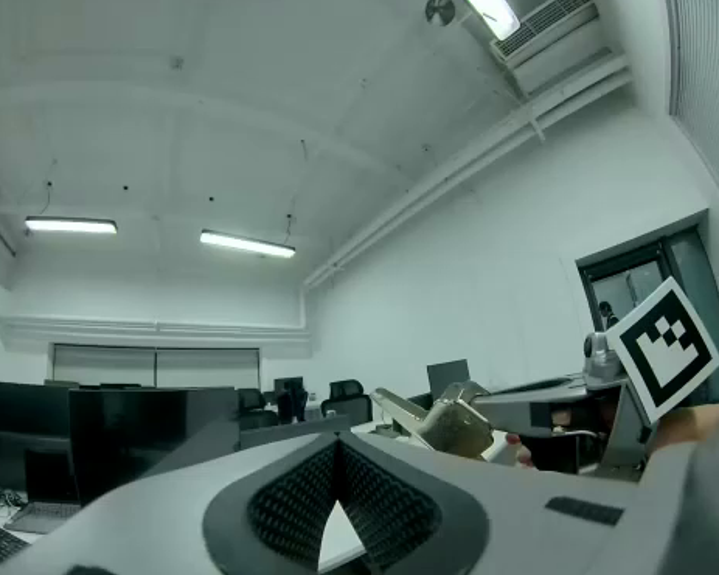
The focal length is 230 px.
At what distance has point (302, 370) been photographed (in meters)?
4.23

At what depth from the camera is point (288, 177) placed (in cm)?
264.7

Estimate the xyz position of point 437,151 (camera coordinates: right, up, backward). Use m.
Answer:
(0.883, 1.528, -2.451)

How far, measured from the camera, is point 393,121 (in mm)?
2144

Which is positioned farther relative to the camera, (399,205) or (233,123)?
(399,205)

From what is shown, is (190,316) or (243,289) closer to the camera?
(190,316)

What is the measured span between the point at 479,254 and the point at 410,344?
4.137 feet

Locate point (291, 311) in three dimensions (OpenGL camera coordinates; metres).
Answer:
(-1.255, -0.435, -4.165)

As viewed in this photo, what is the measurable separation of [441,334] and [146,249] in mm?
4436

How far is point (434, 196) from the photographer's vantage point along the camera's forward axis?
7.854 feet

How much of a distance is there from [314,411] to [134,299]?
345.7cm

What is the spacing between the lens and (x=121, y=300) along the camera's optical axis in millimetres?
2525

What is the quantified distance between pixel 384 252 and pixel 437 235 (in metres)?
0.83

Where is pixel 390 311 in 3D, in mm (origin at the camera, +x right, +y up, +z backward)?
(408, -311, -3050)

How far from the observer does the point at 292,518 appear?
0.06 meters

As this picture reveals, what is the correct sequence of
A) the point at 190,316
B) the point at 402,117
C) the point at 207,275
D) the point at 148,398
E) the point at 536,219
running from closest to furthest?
the point at 148,398 < the point at 536,219 < the point at 402,117 < the point at 190,316 < the point at 207,275

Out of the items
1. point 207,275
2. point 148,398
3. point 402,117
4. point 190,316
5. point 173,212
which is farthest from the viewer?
point 207,275

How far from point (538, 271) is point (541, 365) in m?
0.80

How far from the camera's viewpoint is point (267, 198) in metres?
2.87

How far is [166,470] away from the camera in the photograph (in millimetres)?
453

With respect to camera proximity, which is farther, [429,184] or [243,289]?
[243,289]

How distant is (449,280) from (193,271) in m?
3.81

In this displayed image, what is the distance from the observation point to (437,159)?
2.46m
